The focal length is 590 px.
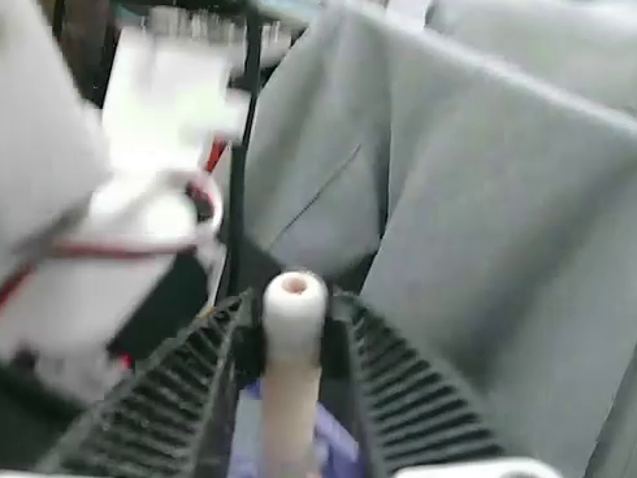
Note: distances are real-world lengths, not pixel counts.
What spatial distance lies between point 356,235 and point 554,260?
0.195 metres

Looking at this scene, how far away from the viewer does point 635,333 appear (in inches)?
19.75

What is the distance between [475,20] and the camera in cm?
60.3

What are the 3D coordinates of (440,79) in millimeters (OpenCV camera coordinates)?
(112, -147, 539)

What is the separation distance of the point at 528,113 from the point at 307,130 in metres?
0.231

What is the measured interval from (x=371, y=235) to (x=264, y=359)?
495 millimetres

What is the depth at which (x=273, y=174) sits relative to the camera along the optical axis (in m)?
0.657

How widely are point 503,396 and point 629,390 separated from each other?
11.0cm

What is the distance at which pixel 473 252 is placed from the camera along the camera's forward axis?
55.3 cm

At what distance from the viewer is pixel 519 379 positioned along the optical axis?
0.571 metres

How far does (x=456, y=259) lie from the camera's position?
56.1 centimetres

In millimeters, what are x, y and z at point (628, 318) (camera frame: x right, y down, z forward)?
(259, 66, 502)

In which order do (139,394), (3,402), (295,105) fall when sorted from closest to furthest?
(139,394), (3,402), (295,105)

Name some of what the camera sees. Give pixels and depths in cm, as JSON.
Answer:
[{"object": "white pen", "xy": [291, 381], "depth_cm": 13.1}, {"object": "grey cloth", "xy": [518, 226], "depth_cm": 52.9}]

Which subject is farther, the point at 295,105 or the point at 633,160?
the point at 295,105

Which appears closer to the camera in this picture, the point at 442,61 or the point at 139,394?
the point at 139,394

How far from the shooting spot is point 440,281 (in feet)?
1.888

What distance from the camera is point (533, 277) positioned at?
546mm
